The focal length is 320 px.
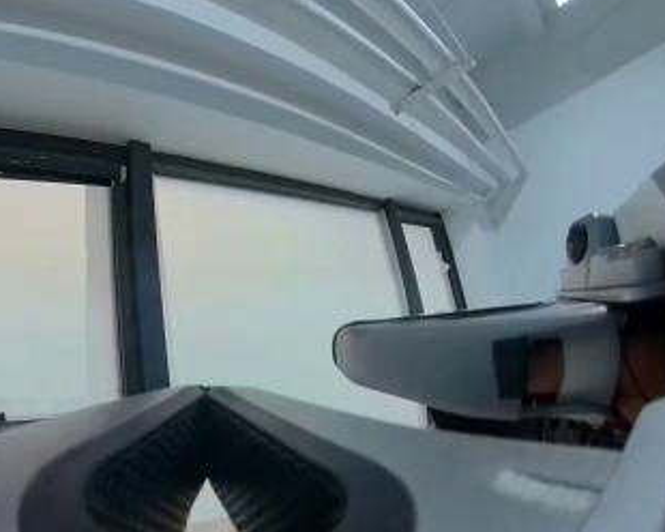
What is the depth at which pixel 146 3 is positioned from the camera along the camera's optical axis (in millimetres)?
586

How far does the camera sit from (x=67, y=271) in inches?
26.34

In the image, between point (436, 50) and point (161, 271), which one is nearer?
point (161, 271)

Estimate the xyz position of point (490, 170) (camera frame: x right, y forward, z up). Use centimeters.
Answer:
(134.8, 276.1, 74.3)

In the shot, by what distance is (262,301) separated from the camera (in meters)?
1.197

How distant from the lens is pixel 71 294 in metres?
0.669

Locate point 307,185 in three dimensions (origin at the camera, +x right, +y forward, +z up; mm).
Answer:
(-105, 1533, 378)

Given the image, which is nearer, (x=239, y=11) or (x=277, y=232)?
(x=239, y=11)

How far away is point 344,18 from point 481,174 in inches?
67.20

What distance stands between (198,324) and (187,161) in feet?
1.892

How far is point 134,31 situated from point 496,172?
9.662 ft

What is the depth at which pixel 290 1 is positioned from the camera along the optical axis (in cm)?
74.4

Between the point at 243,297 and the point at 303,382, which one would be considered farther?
the point at 303,382

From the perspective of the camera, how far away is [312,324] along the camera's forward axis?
137.2 cm

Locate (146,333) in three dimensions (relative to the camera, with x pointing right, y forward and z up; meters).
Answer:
(-0.466, 0.747, -0.193)

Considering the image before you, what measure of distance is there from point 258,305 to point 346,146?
750 millimetres

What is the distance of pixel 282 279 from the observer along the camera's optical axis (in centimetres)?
130.0

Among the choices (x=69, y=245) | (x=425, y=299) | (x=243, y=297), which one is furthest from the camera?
(x=425, y=299)

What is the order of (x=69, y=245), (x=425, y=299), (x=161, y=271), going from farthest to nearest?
1. (x=425, y=299)
2. (x=161, y=271)
3. (x=69, y=245)

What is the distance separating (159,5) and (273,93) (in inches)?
20.65

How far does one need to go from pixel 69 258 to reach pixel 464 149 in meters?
2.317

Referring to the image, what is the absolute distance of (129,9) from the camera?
57.9 cm

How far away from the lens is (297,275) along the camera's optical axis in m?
1.376
